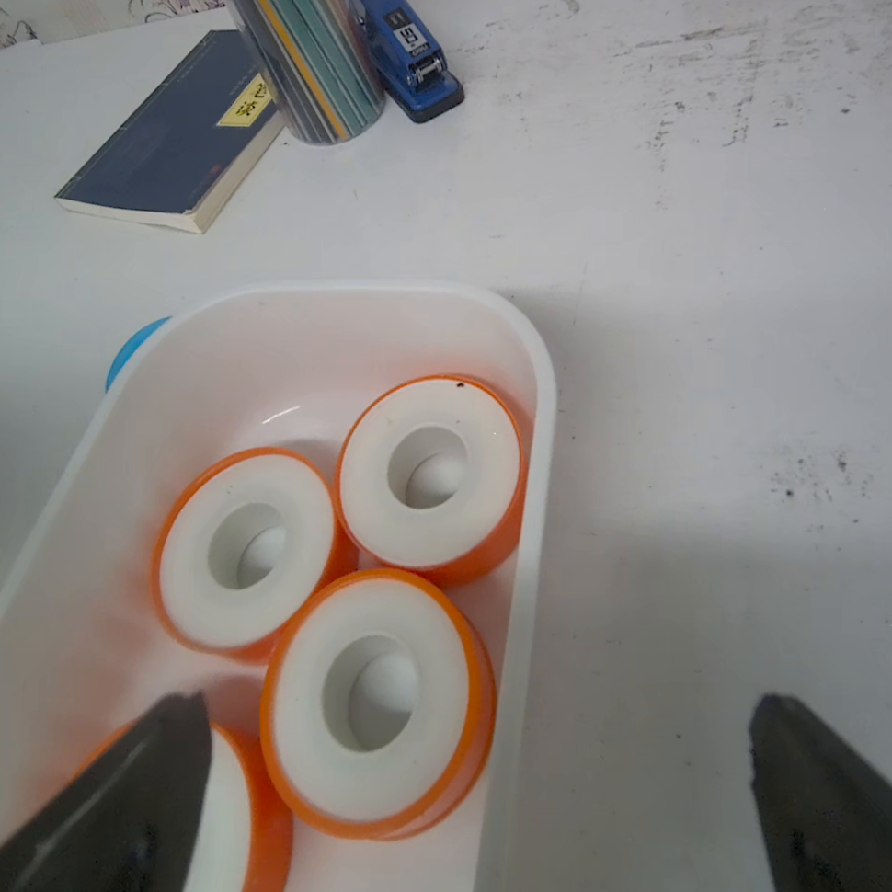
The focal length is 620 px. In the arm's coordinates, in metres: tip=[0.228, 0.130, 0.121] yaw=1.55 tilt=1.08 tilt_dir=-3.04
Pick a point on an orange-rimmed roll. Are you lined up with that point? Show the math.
Orange-rimmed roll: at (382, 681)
Where the gripper would land if lowered vertically: (519, 763)
Error right in the image ≈ -0.055 m
Error up in the image ≈ 0.027 m
Image right, in the arm's axes = (cos(yaw), sin(yaw)) = (cos(1.55), sin(1.55)) = (0.021, 1.000)
Image up, in the arm's axes = (-sin(yaw), cos(yaw)) = (-1.000, 0.021)
Move = error right * image right + error up * image up = -0.055 * (0.021, 1.000) + 0.027 * (-1.000, 0.021) = (-0.028, -0.054) m
New position = tip + move = (0.228, 0.130) + (-0.028, -0.054) = (0.200, 0.076) m
Length of the move = sqrt((-0.028)^2 + (-0.054)^2) = 0.061 m
Lined up (within 0.02 m)? 0.061 >= 0.02, so no
